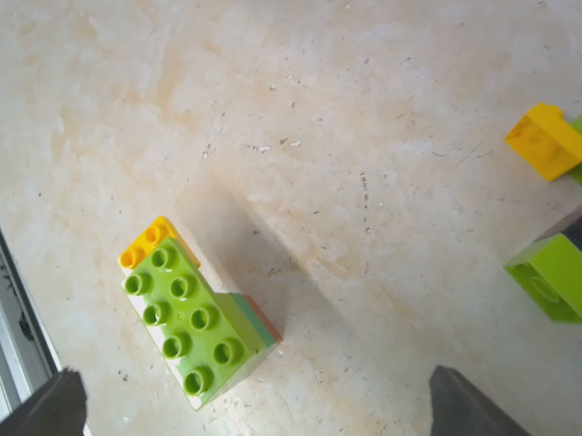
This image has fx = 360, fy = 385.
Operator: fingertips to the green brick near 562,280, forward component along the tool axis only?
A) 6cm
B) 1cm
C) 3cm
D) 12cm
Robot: A
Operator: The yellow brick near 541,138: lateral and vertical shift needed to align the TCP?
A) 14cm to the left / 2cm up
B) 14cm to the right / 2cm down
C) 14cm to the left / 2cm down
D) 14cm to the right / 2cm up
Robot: D
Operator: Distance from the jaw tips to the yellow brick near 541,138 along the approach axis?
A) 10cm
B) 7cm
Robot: A
